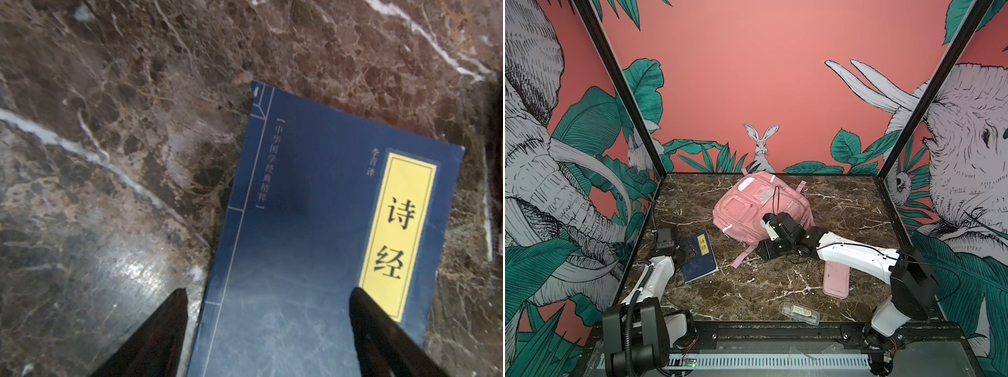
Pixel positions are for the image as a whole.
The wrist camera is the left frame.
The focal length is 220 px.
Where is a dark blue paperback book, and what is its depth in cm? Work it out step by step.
Pixel: (325, 222)
Edge pixels: (222, 229), (435, 278)
Apparent size = sqrt((435 - 222)^2 + (278 - 229)^2) = 219 px
Physical size: about 13.2 cm
Depth = focal length * physical size / apparent size = 220 * 13.2 / 219 = 13.3 cm
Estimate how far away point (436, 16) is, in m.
0.16
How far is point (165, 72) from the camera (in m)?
0.12
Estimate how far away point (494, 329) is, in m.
0.18
